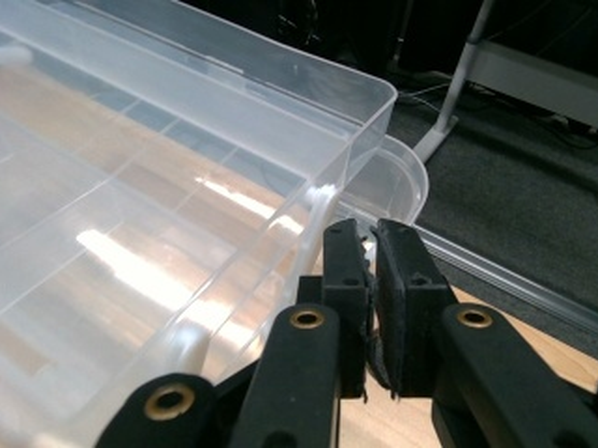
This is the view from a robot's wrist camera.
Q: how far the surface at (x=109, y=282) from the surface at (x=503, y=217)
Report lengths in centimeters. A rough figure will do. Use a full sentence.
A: The vector from the surface at (x=109, y=282) to the surface at (x=503, y=217) has a length of 128cm.
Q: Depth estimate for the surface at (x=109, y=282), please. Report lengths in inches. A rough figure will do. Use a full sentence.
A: Looking through the camera, the surface at (x=109, y=282) is about 11in away.
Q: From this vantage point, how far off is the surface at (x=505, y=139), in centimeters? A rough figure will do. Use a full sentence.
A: The distance between the lens and the surface at (x=505, y=139) is 155cm.
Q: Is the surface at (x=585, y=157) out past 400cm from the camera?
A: No
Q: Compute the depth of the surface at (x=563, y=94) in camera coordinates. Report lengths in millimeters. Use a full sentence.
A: The distance between the lens and the surface at (x=563, y=94) is 1216mm.
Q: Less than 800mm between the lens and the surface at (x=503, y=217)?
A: No
